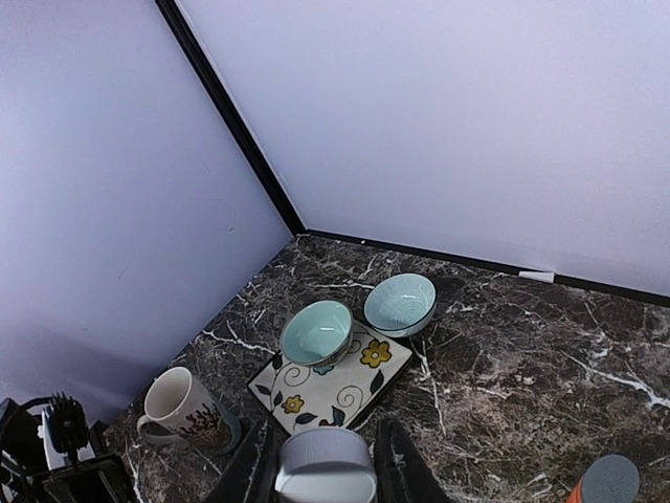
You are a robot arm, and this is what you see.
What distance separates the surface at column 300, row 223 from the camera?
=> 96.5 centimeters
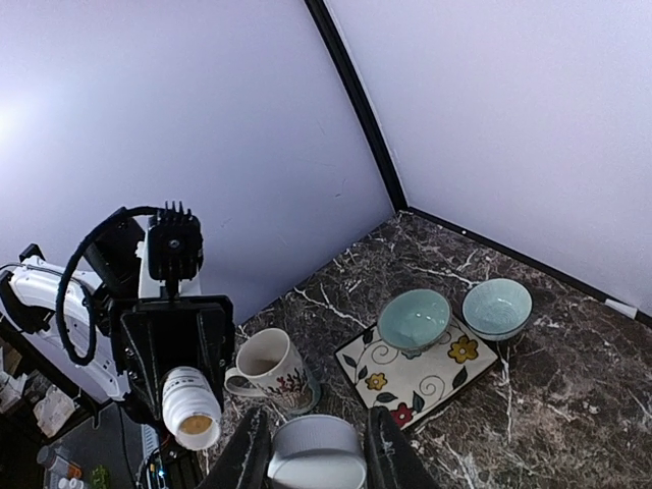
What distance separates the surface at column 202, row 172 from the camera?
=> 71.3 centimeters
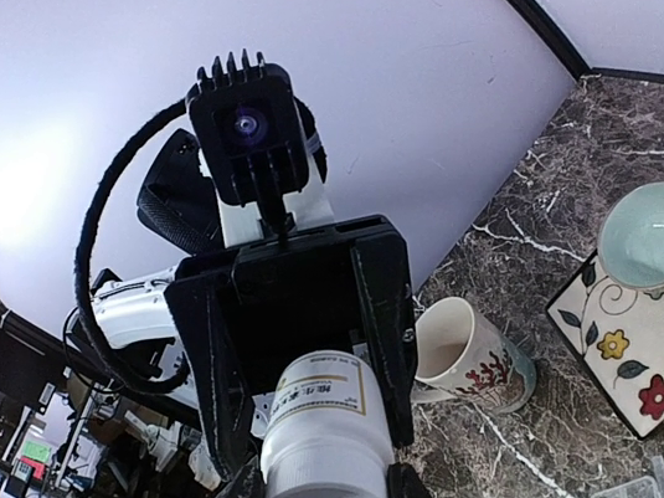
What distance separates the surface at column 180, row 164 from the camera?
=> 23.1 centimeters
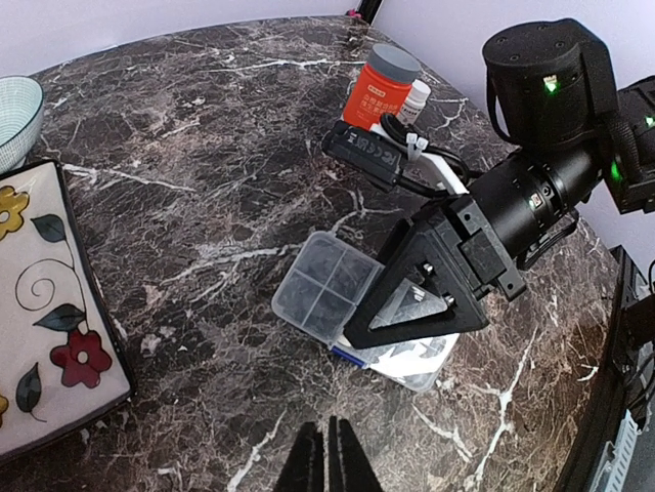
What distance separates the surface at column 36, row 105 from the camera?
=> 21.2 centimeters
